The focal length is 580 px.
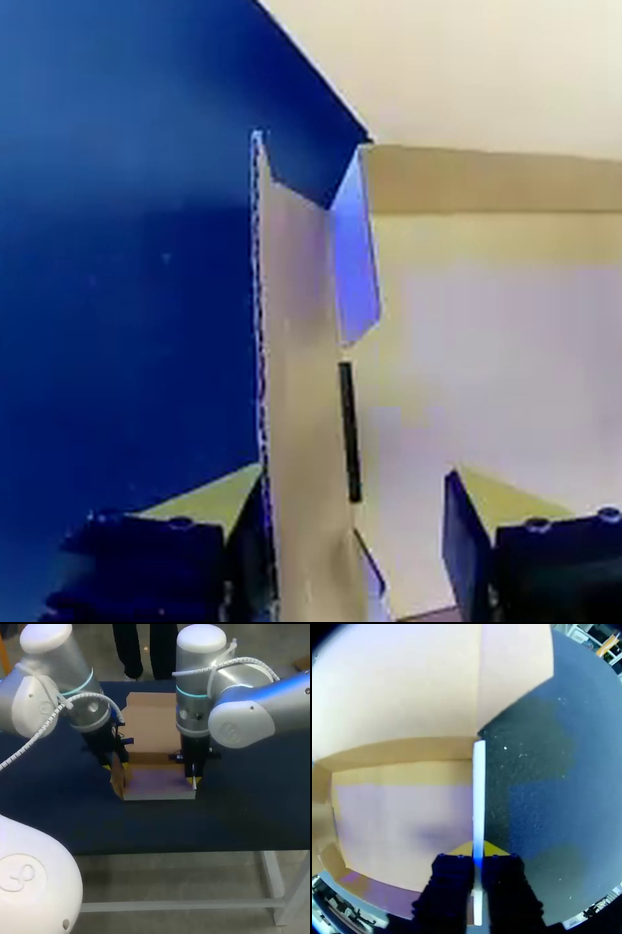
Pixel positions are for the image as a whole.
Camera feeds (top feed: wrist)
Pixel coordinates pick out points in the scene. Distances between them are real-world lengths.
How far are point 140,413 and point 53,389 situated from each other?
2.8 centimetres

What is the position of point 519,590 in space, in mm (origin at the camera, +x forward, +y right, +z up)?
(72, 29, -41)

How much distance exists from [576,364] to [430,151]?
0.098 m

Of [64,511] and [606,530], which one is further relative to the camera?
[64,511]

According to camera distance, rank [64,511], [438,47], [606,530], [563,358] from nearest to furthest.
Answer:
1. [606,530]
2. [438,47]
3. [64,511]
4. [563,358]

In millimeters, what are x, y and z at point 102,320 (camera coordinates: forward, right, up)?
(166, -63, -4)

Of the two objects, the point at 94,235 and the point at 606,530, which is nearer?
the point at 606,530

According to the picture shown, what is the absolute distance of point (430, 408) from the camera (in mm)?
178

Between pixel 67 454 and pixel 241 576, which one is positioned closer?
pixel 241 576

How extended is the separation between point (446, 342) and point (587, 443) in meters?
0.068

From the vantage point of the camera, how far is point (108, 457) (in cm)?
16.5

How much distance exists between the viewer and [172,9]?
0.171 metres

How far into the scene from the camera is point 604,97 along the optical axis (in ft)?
0.443

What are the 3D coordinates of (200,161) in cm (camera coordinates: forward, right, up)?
(17.1, -3.4, 4.5)

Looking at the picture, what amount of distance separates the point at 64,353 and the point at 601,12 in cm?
17.8

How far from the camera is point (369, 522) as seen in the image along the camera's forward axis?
0.174m

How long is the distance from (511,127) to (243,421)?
0.113m

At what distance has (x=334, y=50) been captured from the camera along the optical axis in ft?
0.388

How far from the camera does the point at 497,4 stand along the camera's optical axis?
0.377ft

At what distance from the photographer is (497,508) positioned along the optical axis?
9.2cm

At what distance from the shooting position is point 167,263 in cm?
16.9

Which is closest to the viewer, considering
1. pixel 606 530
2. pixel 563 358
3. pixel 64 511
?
pixel 606 530

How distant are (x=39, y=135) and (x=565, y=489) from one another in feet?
0.704
